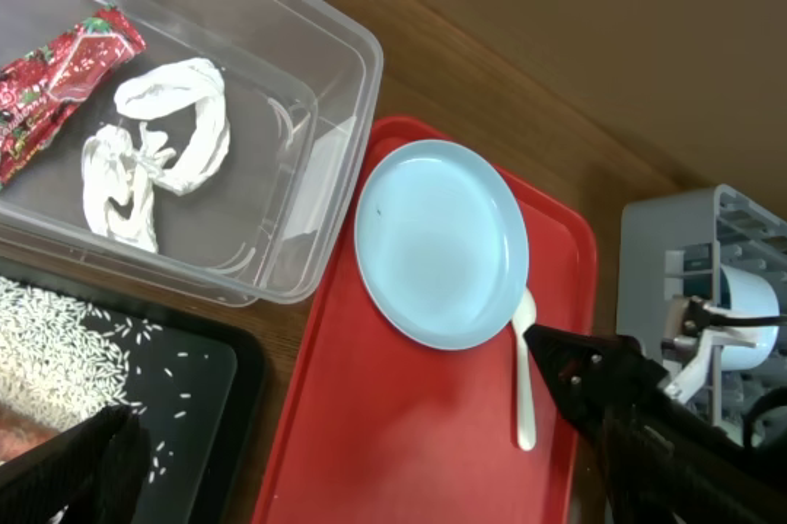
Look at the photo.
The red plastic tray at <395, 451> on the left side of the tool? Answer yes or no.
no
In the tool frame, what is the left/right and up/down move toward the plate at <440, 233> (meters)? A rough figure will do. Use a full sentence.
To line the gripper up with the plate at <440, 233> in its own frame, it should move 0.06 metres to the right and 0.09 metres down.
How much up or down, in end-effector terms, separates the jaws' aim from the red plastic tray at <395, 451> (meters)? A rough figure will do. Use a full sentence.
From the hand camera's perspective, the red plastic tray at <395, 451> is offset from the gripper centerline by 0.23 metres down.
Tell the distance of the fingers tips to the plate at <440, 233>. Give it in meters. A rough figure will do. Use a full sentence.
The straight-line distance between the gripper tips and the plate at <440, 233> is 0.34 metres.
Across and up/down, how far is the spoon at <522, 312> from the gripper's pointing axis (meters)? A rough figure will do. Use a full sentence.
The in-plane displacement from the gripper axis to the spoon at <522, 312> amounts to 0.15 metres to the right and 0.17 metres down.
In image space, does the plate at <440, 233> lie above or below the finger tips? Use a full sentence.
The plate at <440, 233> appears above the finger tips in the image.
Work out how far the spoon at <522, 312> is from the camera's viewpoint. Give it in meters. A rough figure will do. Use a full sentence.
The spoon at <522, 312> is at a depth of 0.46 metres.
